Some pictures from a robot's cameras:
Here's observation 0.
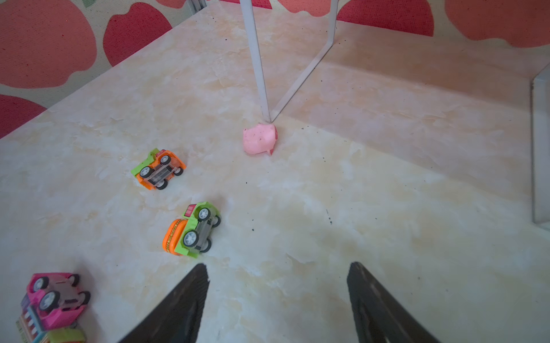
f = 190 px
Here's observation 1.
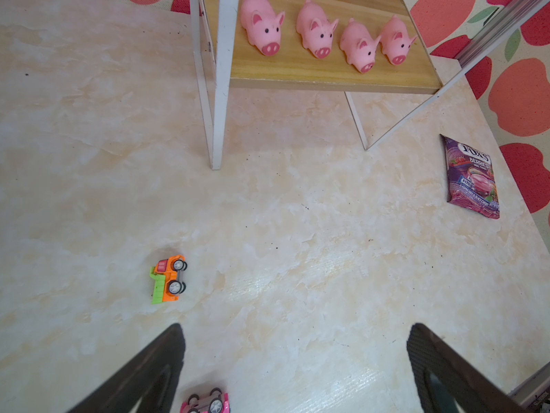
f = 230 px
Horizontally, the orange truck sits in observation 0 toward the left.
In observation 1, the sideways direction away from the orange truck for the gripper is right.
